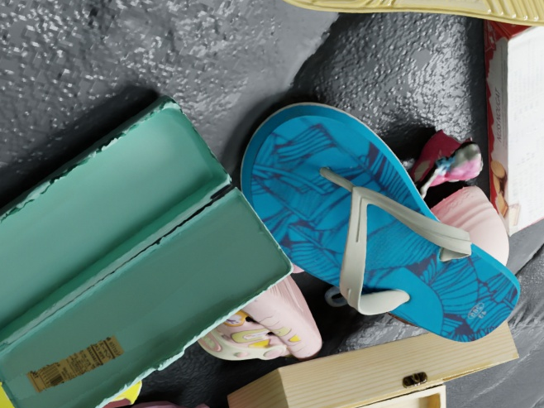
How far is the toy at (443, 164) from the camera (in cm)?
63.4
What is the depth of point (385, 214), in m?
0.550
